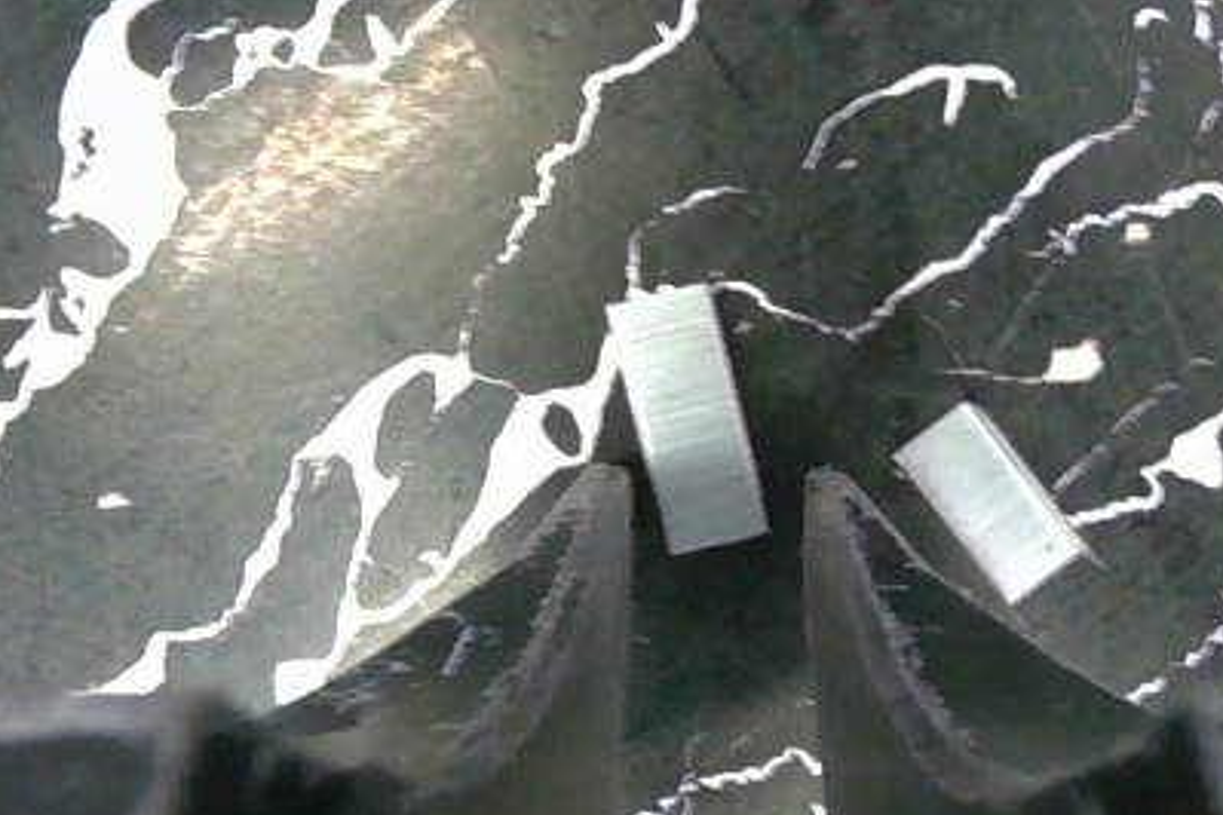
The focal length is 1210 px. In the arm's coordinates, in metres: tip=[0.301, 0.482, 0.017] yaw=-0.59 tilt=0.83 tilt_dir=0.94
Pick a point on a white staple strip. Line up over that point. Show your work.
White staple strip: pixel (666, 332)
Going straight down, the gripper lands at: (720, 504)
Gap right in the picture ≈ -0.006 m
Gap up in the picture ≈ 0.021 m
Picture right, in the arm's axes = (cos(yaw), sin(yaw)) = (cos(-0.59), sin(-0.59)) = (0.831, -0.556)
Picture up, in the arm's axes = (-sin(yaw), cos(yaw)) = (0.556, 0.831)
Move = gap right × picture right + gap up × picture up = -0.006 × (0.831, -0.556) + 0.021 × (0.556, 0.831) = (0.007, 0.021) m
New position = tip + move = (0.301, 0.482) + (0.007, 0.021) = (0.308, 0.503) m
Distance to move = √(0.007² + 0.021²) = 0.022 m
Lined up to begin with (within 0.02 m)? 0.022 ≥ 0.02, so no
